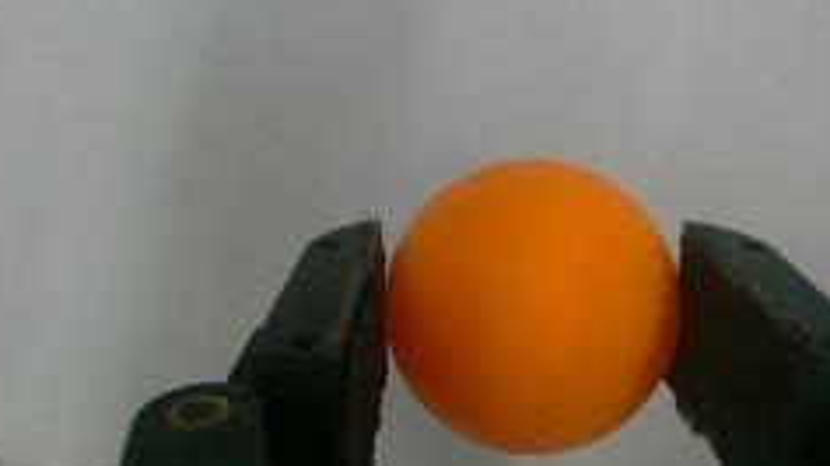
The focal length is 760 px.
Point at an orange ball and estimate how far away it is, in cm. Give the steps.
Pixel: (530, 303)
Edge pixels: (386, 308), (677, 308)
Span in pixels = 677 − 386 = 291 px
Physical span ≈ 3.5 cm
Distance = focal length × physical span ÷ span in pixels = 760 × 3.5 ÷ 291 = 9.1 cm
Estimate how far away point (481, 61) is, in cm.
19.0
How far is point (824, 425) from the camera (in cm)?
6.7
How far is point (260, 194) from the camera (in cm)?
20.1
